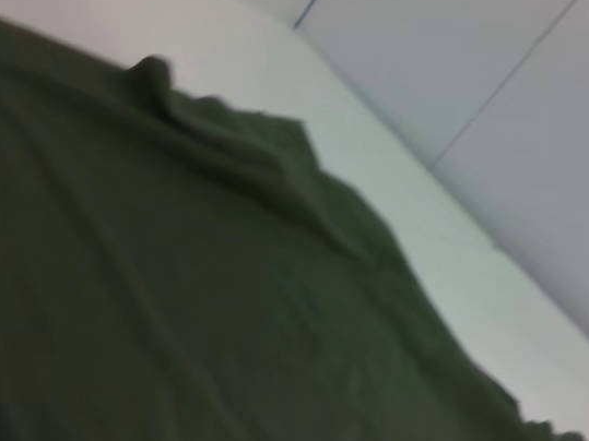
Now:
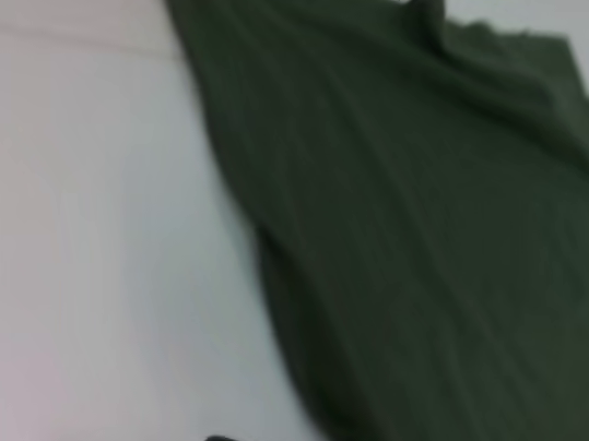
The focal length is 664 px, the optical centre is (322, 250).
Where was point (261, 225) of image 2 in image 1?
out of view
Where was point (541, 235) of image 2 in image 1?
[278, 300]
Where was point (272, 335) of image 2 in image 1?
out of view
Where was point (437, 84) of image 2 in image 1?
[165, 149]
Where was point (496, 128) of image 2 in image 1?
[230, 195]
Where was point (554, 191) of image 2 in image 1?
[291, 257]
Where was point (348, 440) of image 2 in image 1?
out of view
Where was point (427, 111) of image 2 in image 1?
[153, 175]
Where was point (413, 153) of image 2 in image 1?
[134, 215]
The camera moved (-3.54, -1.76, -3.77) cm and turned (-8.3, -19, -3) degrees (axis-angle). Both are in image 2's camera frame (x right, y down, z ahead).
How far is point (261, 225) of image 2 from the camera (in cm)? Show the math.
Match in image 1: out of view, so can't triangulate
Depth by eye ~ 33.3 cm
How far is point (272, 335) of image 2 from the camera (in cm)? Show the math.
Match in image 1: out of view, so can't triangulate
Depth by eye ~ 29.4 cm
